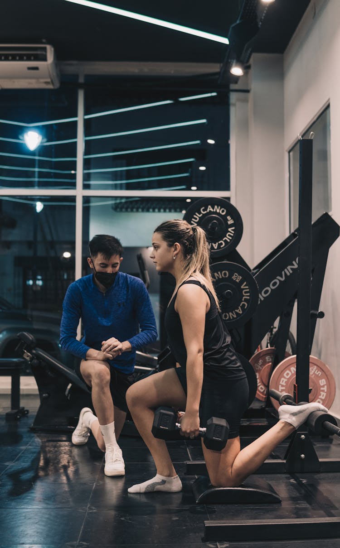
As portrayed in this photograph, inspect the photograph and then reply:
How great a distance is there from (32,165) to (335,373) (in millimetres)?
4184

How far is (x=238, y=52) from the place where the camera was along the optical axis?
4918 millimetres

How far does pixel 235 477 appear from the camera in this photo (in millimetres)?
2275

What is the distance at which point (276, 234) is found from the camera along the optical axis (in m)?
5.95

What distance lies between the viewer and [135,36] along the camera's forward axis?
218 inches

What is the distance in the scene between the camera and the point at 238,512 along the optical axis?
220 cm

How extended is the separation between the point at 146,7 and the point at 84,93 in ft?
5.26

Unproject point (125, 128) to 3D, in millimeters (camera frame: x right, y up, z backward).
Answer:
(-541, 1777, -6410)

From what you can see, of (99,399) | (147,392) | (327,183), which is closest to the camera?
(147,392)

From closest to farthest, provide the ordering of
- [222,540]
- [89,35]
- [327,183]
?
[222,540] < [327,183] < [89,35]

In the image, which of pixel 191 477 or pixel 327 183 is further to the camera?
pixel 327 183

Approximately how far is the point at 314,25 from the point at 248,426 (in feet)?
11.9

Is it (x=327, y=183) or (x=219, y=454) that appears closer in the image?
(x=219, y=454)

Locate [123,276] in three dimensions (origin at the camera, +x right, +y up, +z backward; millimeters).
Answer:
(-284, -13, -3230)

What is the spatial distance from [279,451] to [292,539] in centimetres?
145

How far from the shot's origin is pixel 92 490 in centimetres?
252

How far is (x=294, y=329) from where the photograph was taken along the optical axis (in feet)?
18.0

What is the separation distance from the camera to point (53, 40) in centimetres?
560

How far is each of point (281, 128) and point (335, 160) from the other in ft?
6.65

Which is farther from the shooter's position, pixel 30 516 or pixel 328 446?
pixel 328 446

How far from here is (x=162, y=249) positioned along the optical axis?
2.36 meters

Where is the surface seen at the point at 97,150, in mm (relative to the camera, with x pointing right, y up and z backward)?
(-878, 1499, -6359)

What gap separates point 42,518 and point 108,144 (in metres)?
4.98
